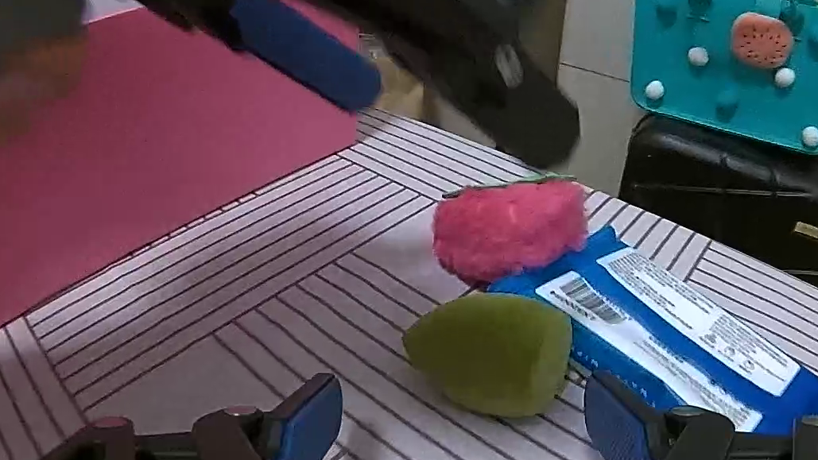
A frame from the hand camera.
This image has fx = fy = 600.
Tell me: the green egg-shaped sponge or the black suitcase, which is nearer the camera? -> green egg-shaped sponge
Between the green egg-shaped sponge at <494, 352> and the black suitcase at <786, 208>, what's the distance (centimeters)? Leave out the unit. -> 66.3
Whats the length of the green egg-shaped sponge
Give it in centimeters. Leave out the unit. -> 5.5
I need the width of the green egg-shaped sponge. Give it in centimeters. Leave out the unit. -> 3.8
